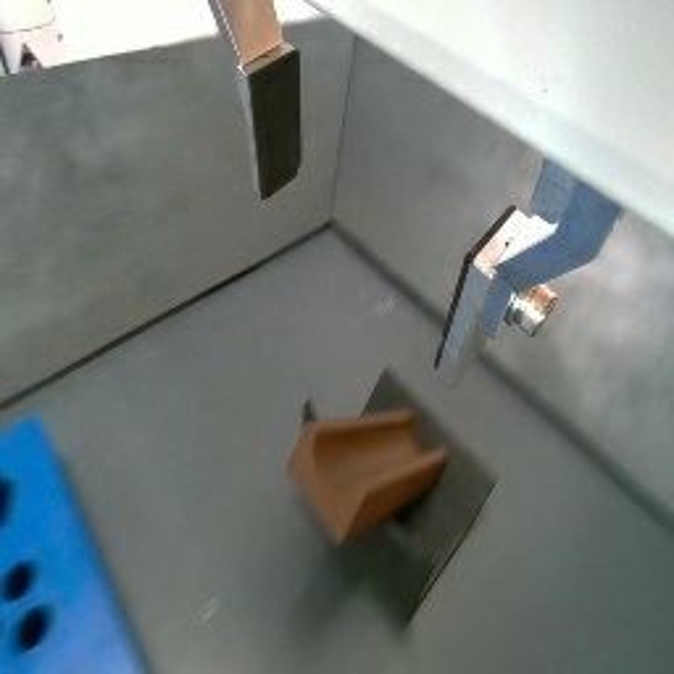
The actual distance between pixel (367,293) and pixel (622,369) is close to 26.7 centimeters.
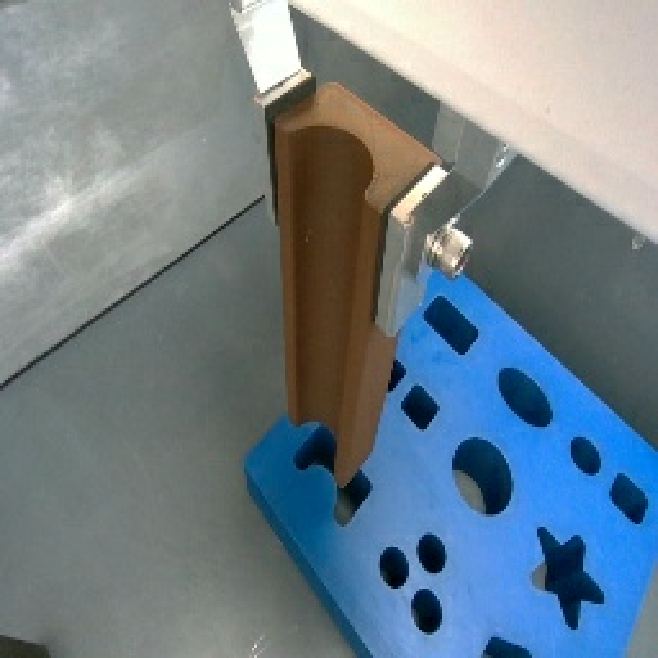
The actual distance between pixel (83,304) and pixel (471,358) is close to 34.8 centimeters.
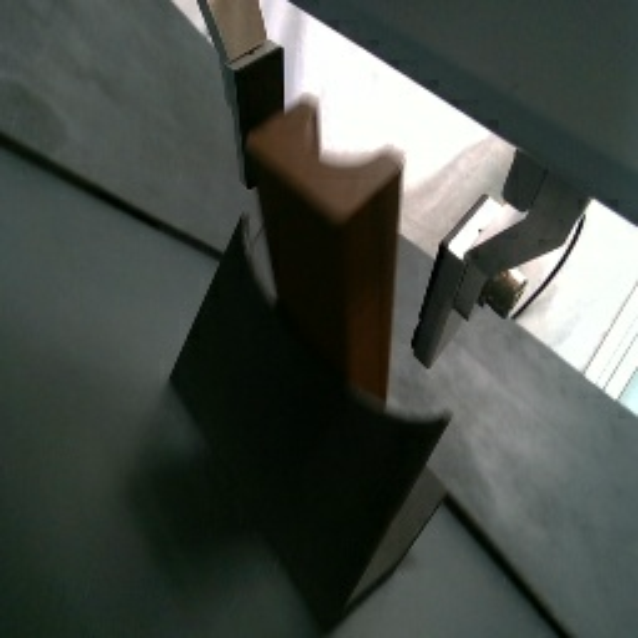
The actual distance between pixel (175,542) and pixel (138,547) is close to 1.3 centimeters.
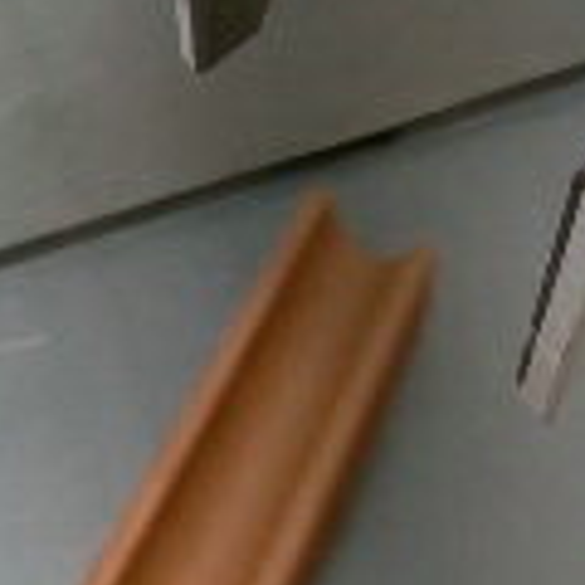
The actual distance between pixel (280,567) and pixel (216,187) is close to 13.6 centimeters.
